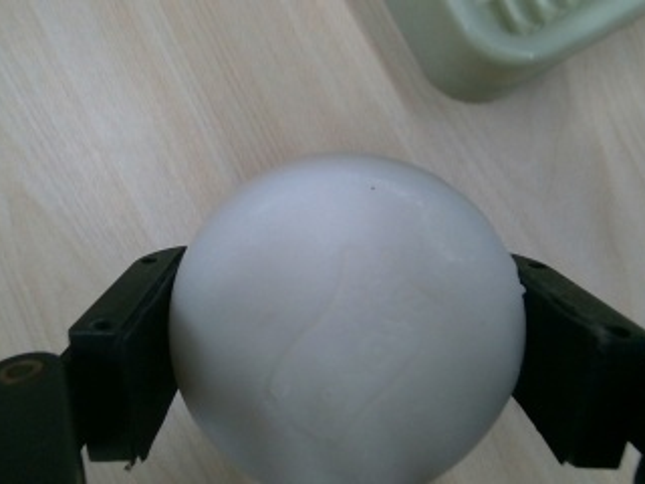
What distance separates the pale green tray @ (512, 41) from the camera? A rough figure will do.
12 cm.
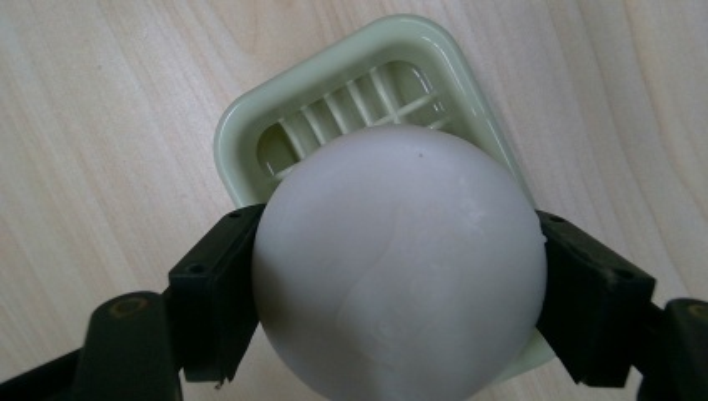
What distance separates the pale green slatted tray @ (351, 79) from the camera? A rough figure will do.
11 cm.
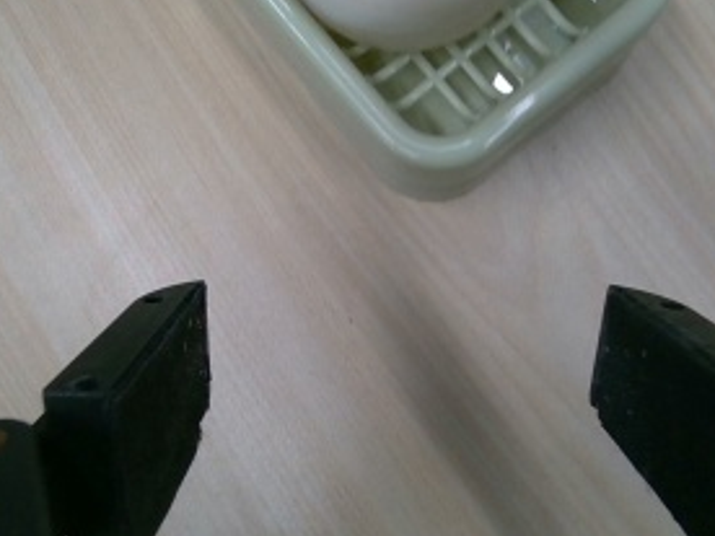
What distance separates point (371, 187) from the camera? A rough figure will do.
17 cm.
